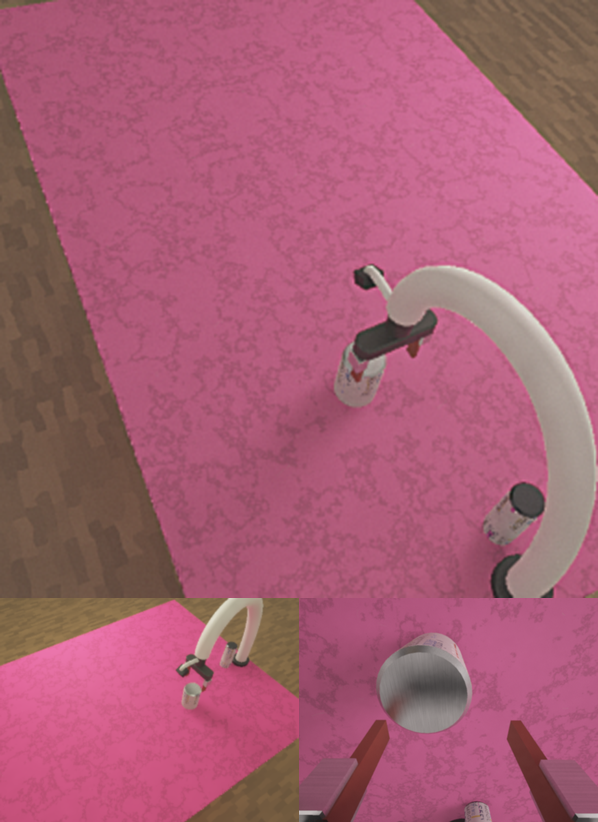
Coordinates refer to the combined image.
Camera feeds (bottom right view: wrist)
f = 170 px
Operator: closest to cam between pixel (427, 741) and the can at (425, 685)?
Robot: can at (425, 685)
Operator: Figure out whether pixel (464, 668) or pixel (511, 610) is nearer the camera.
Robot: pixel (464, 668)
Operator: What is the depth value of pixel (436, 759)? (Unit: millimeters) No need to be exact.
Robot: 308
